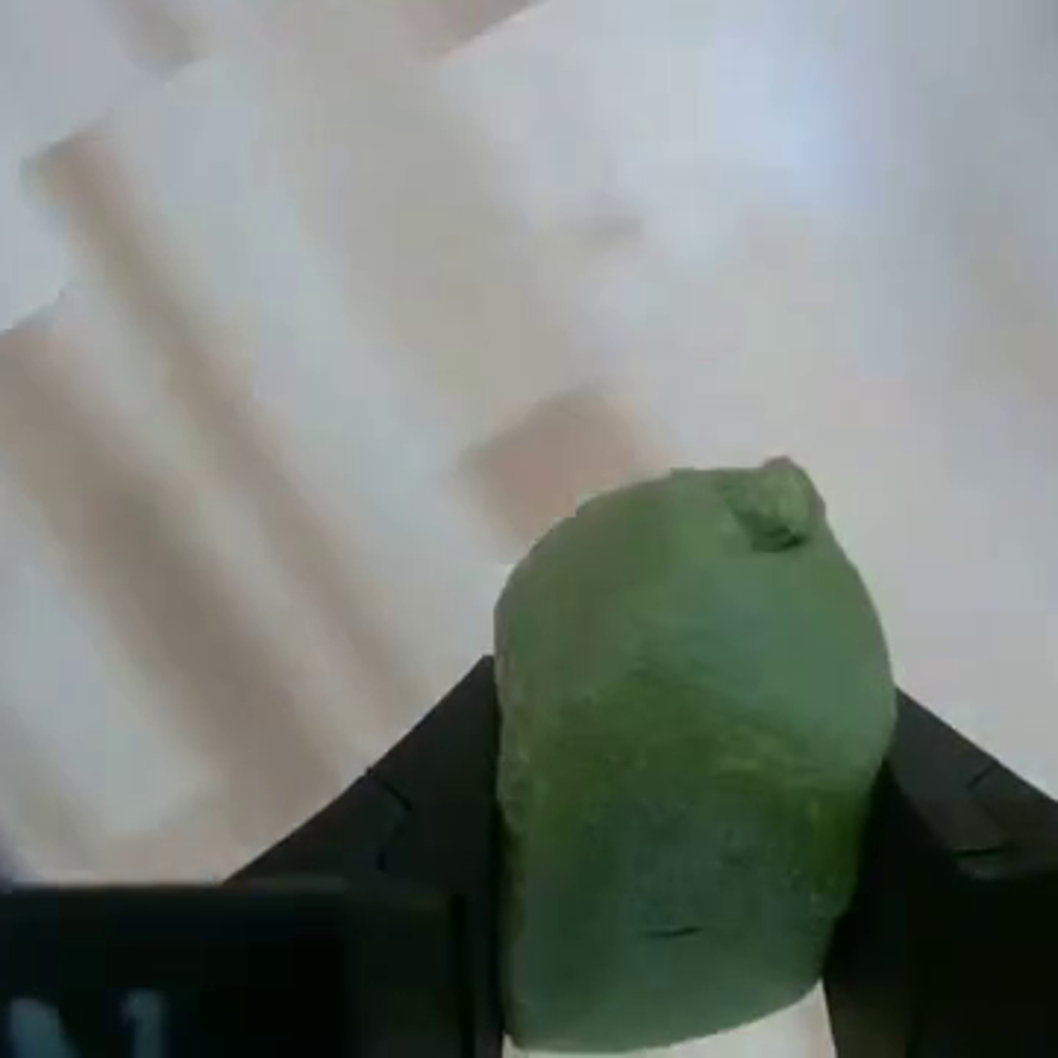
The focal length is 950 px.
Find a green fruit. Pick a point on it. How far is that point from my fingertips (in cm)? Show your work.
Where the fingertips would meet: at (637, 700), depth ≈ 10.9 cm
Green fruit: at (695, 686), depth ≈ 7.3 cm
Ahead = object depth - fingertip depth = 7.3 - 10.9 = -3.6 cm
Right of the fingertips ≈ 0.1 cm
Down from the fingertips ≈ -0.7 cm
Straight-line distance = √(ahead² + right² + down²) = √((-3.6)² + 0.1² + (-0.7)²) = 3.7 cm
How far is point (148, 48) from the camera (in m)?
0.195
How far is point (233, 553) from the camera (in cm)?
21.6
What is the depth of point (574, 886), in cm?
7.8
